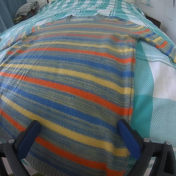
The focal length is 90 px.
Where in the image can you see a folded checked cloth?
(26, 8)

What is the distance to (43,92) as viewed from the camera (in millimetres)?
117

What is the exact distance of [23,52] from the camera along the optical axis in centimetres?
18.3

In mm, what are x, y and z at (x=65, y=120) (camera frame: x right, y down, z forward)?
(-25, 37, 97)

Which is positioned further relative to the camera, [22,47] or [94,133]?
[22,47]

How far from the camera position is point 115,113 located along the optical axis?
0.335ft

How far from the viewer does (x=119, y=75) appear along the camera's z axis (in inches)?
4.99

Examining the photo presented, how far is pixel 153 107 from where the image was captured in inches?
3.92

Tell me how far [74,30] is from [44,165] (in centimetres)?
30.7

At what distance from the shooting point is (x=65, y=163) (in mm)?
73

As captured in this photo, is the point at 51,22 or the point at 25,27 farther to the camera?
the point at 25,27

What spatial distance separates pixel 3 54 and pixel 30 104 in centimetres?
30.9

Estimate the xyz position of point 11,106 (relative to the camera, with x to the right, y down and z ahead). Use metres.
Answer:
(-0.123, 0.028, 0.108)

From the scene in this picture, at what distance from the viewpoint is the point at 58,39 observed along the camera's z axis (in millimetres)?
197

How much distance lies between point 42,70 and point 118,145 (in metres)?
0.155

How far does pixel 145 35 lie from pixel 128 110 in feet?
0.844

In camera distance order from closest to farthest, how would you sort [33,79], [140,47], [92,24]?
1. [33,79]
2. [140,47]
3. [92,24]

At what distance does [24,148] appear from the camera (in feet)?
0.173
